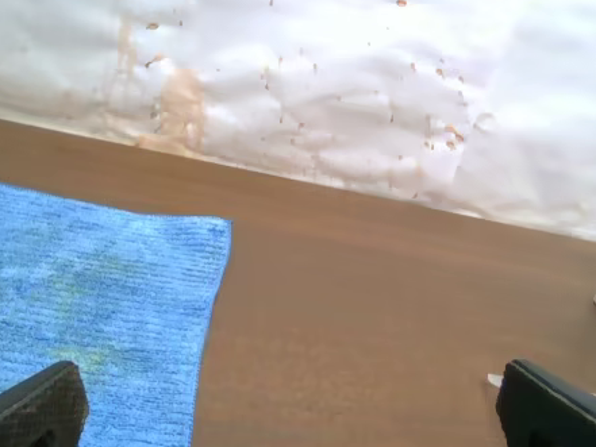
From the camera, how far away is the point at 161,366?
29.3 cm

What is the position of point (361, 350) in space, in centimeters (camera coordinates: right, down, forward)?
(5.1, 10.3, 35.7)

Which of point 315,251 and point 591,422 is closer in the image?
point 591,422

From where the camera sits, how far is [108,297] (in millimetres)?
335

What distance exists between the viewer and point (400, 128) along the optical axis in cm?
60.0

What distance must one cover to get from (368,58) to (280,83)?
0.115 m

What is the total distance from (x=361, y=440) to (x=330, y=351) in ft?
0.250

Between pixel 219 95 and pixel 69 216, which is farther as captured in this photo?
pixel 219 95

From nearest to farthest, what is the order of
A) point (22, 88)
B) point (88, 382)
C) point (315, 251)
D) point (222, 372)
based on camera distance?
1. point (88, 382)
2. point (222, 372)
3. point (315, 251)
4. point (22, 88)

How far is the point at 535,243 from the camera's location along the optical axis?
0.623 meters

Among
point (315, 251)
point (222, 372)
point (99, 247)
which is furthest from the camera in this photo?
point (315, 251)

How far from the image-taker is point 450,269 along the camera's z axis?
0.505 meters

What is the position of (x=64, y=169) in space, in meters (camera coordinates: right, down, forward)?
(-0.269, -0.062, 0.493)

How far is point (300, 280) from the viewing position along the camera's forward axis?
41.9cm

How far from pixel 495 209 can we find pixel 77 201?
0.565 meters

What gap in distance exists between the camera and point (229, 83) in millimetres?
565

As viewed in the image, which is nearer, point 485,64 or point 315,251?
point 315,251

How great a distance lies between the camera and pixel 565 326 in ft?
1.512

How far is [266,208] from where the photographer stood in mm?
526

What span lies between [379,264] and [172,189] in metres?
0.252

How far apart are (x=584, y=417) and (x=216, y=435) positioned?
236 mm

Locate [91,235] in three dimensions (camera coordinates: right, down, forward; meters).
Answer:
(-0.190, 0.011, 0.395)

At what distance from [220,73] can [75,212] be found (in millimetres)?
258
